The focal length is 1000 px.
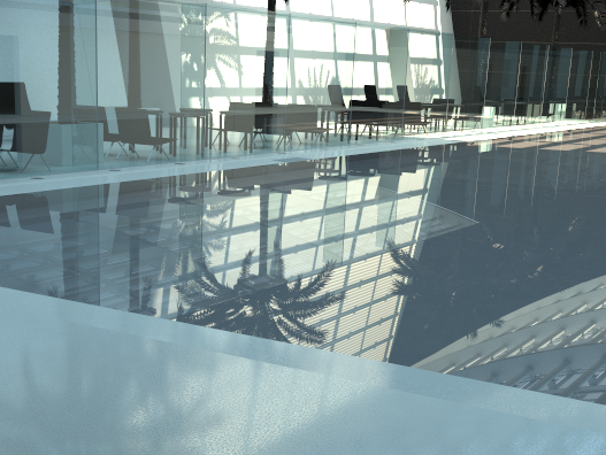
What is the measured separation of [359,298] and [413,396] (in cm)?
253

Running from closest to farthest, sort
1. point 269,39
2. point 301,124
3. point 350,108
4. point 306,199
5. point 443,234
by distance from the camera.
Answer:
point 443,234
point 306,199
point 269,39
point 301,124
point 350,108

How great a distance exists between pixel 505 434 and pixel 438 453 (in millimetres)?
448

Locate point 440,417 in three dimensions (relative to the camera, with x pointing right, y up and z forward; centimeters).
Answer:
(68, -94, 491)

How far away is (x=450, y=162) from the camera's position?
20.1 m

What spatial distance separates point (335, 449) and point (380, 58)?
20.2 metres

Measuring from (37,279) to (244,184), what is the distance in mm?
7325

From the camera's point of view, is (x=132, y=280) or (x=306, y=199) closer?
(x=132, y=280)

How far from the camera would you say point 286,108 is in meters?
20.5

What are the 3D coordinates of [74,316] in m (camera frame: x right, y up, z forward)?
(-1.54, -0.60, 6.68)

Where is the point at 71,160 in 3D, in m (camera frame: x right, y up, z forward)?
(-3.48, 1.00, 15.22)

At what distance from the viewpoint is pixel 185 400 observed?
196 inches

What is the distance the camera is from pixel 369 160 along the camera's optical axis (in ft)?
65.4

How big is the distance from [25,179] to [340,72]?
983 centimetres

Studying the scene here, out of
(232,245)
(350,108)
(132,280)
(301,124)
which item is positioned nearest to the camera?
(132,280)

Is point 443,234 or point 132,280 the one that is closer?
point 132,280

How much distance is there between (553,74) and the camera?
1410 inches

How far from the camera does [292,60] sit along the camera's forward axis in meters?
20.5

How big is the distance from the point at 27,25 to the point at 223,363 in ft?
32.3

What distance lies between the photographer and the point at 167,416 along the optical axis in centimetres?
474

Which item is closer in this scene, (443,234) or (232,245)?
(232,245)

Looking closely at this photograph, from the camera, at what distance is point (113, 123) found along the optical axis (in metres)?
16.0

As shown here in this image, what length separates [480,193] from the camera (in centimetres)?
1503
